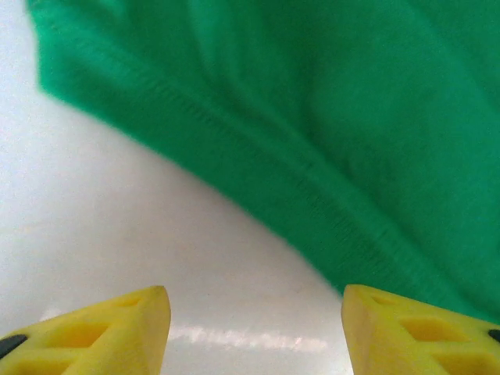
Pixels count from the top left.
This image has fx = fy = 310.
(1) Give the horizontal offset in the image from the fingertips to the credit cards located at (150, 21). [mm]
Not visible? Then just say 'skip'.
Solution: skip
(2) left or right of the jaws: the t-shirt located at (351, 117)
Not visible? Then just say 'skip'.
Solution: right
